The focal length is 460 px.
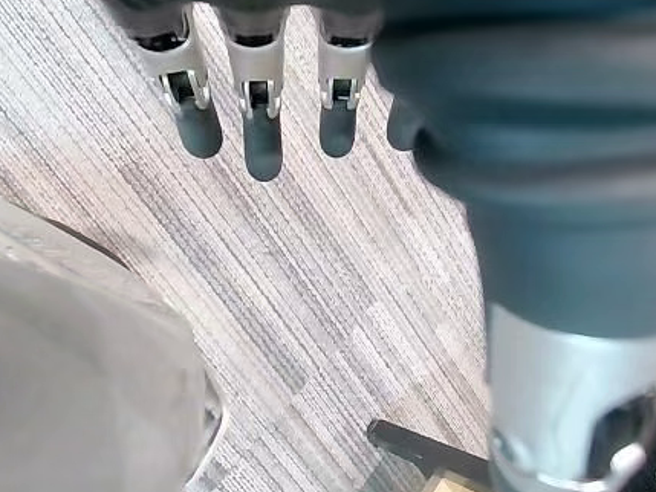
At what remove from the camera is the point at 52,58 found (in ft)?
1.27

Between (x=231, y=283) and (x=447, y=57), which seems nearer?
(x=447, y=57)

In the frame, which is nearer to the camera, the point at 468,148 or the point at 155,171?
the point at 468,148

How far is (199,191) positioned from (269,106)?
348 mm

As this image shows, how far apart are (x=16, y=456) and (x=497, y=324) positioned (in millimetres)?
115

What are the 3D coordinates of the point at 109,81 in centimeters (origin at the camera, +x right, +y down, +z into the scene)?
(-20.2, -15.2, 40.9)

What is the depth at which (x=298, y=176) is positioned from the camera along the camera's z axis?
0.51 m

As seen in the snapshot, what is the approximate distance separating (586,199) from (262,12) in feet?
0.20

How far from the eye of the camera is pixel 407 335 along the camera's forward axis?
58.0cm

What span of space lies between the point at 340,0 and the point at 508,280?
0.163ft

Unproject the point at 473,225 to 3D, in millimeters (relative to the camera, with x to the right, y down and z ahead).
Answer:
(20, -3, 65)

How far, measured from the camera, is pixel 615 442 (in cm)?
6.5

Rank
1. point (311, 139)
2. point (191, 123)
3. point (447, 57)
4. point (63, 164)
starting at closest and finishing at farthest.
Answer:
point (447, 57) < point (191, 123) < point (63, 164) < point (311, 139)

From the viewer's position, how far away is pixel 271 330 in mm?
491

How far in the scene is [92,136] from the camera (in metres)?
0.40

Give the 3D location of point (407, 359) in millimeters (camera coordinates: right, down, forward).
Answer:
(96, 139, 579)

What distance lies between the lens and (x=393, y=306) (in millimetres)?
570

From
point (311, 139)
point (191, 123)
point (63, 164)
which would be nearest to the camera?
point (191, 123)

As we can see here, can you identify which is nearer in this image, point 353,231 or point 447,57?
point 447,57

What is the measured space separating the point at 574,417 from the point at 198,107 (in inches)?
4.84

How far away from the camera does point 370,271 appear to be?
21.90 inches

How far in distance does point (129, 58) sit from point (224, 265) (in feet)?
0.71

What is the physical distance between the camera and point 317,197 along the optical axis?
52.5cm
